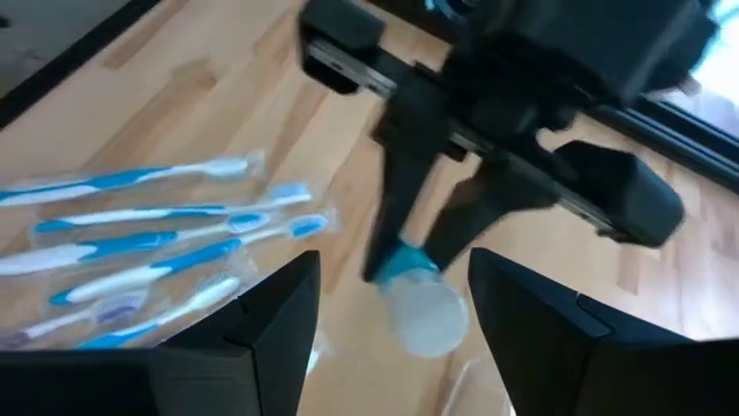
Query: After a quarter turn to the right, which edge would the white toothbrush at pixel 222,289 be closer to, the top or bottom? Answer in JSON.
Result: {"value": "top"}
Query: If the photo were rotated 90 degrees clockwise, which would be further right: the blue-and-white toothbrush at pixel 289,194 or the white toothbrush at pixel 222,289? Answer in JSON.
Result: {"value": "the blue-and-white toothbrush"}
Query: Scanning the image from left to right, would you reach the white toothbrush at pixel 222,289 before or after the gripper? Answer in JSON.
Result: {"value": "before"}
